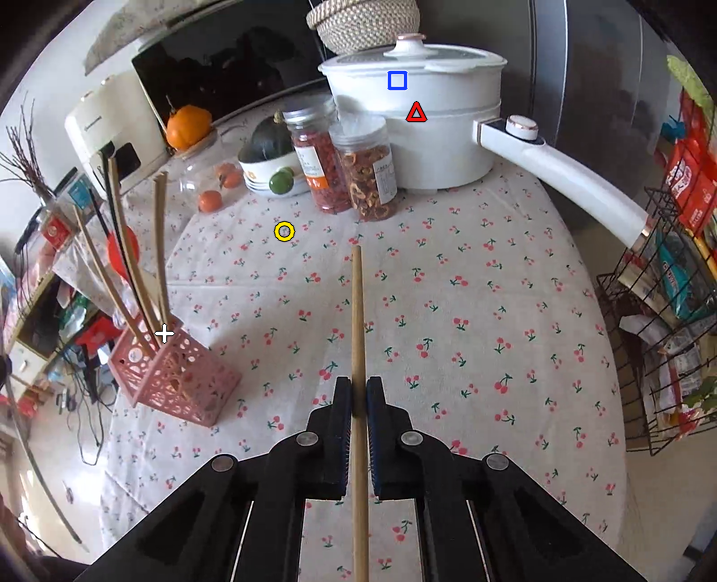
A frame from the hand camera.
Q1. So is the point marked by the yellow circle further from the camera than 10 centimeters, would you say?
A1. Yes

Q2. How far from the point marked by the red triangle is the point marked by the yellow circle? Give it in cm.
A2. About 21.8 centimeters

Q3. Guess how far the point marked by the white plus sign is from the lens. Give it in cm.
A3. About 16.3 centimeters

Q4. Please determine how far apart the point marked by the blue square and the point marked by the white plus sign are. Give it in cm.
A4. About 29.8 centimeters

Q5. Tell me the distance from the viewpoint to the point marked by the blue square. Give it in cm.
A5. About 19.2 centimeters

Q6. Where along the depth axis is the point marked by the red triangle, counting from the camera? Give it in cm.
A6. About 22.0 centimeters

